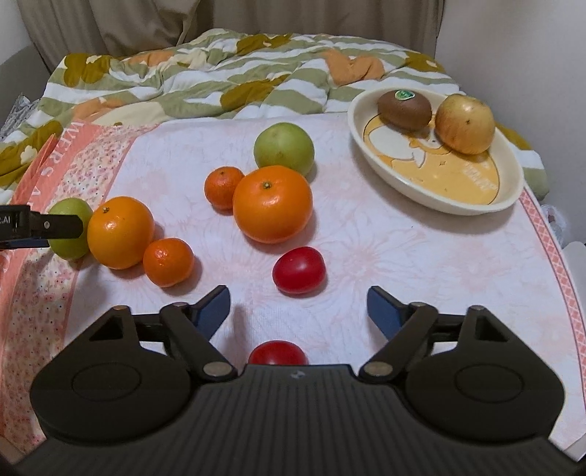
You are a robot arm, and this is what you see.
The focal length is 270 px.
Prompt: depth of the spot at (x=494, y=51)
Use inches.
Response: 25.1 inches

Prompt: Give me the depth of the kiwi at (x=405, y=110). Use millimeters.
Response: 257 millimeters

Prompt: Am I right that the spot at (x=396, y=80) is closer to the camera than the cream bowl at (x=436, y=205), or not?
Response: no

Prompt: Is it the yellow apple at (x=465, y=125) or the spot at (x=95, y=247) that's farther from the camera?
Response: the yellow apple at (x=465, y=125)

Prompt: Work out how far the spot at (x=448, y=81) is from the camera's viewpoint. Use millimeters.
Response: 738 millimeters

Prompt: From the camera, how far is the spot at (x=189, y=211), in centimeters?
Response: 22.8 centimeters

